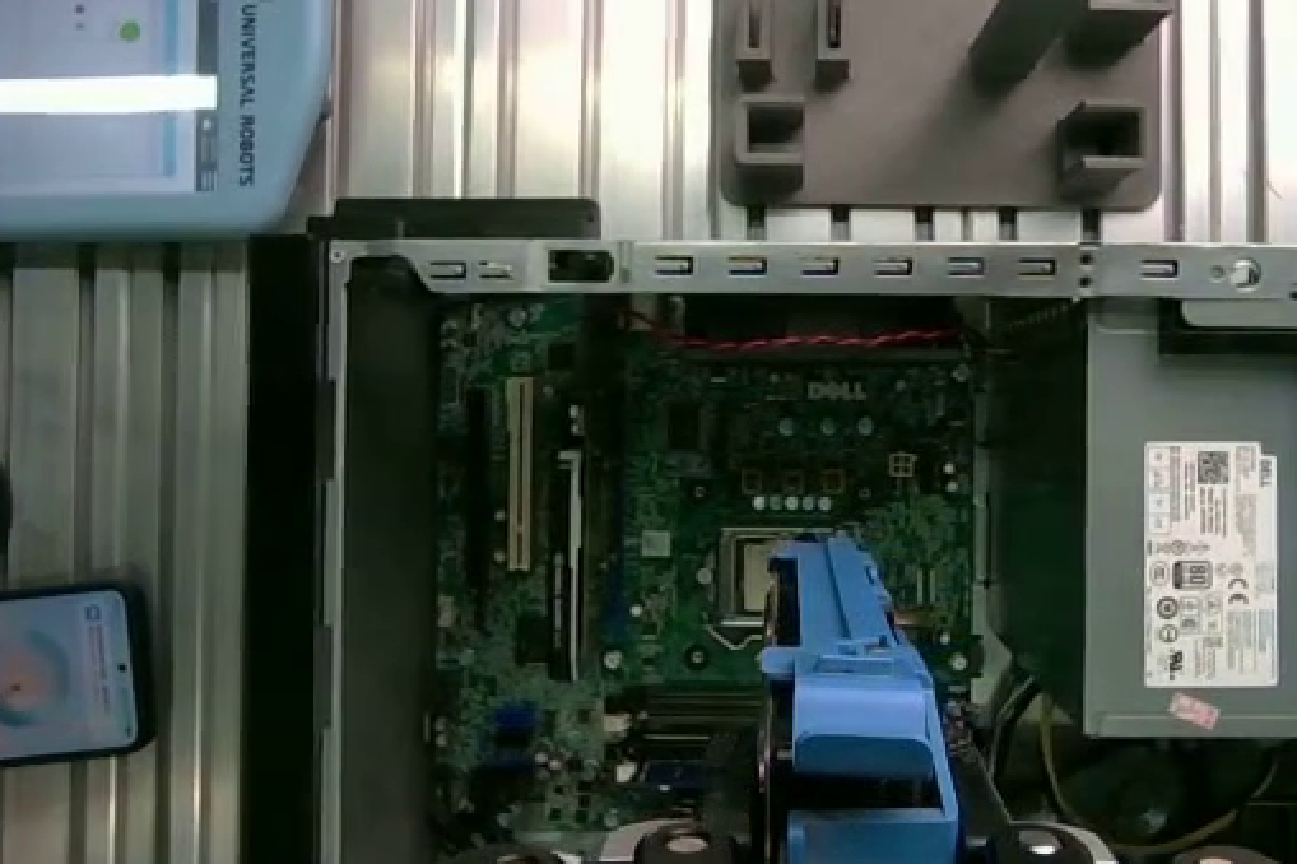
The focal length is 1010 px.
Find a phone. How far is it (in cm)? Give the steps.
Location: (54, 656)
Edges: (48, 590), (62, 758)
Apparent span = sqrt((62 - 48)^2 + (758 - 590)^2) = 169 px
Real span ≈ 7.7 cm
Depth = focal length * real span / apparent span = 1010 * 7.7 / 169 = 46.0 cm
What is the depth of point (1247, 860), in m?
0.109
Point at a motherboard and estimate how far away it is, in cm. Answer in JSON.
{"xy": [625, 465], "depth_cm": 45.6}
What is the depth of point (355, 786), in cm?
32.3
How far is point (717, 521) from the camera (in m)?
0.456
